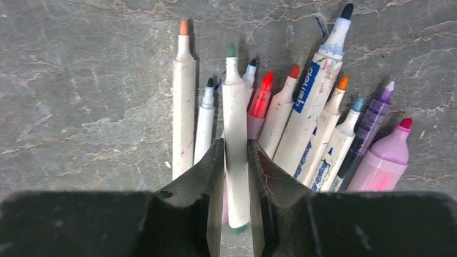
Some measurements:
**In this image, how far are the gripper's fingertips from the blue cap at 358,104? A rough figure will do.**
My estimate: 7 cm.

